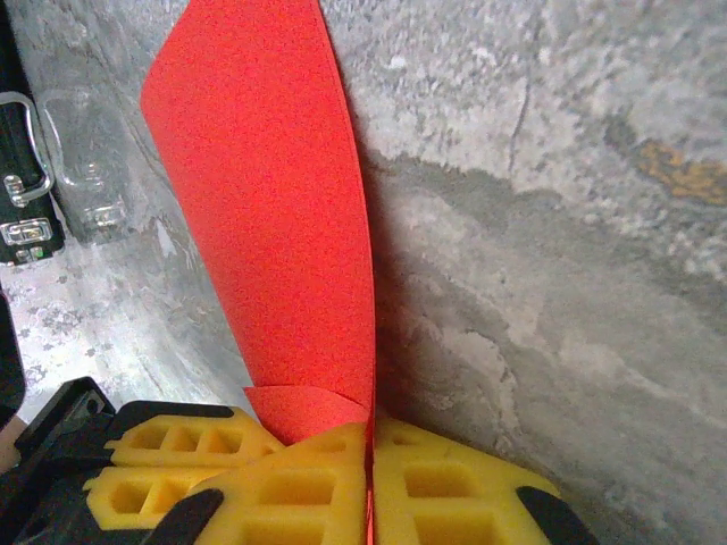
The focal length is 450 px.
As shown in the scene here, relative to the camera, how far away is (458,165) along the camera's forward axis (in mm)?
64

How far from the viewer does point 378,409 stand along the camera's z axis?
10.2 centimetres

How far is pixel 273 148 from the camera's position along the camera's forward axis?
9.9 cm

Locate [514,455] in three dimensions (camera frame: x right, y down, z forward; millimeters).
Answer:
(25, 31, 74)

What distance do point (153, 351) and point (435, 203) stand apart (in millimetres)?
295

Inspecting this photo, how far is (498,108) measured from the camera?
57mm

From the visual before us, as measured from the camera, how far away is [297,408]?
0.131 m

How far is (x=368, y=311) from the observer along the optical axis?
9.2cm

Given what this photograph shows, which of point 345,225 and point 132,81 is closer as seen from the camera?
point 345,225

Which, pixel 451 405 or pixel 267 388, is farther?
pixel 267 388

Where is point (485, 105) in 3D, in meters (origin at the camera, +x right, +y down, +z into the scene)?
(0.016, -0.022, 0.058)

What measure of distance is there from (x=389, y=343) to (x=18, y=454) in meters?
0.138

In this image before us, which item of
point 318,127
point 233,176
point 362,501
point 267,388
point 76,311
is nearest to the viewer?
point 362,501

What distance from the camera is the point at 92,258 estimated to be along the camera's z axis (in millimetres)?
403

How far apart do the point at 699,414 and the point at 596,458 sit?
1.7 cm

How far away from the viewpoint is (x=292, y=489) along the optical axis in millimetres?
73

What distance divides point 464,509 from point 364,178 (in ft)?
0.181

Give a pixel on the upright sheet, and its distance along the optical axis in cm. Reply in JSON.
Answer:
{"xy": [272, 204], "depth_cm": 10.7}
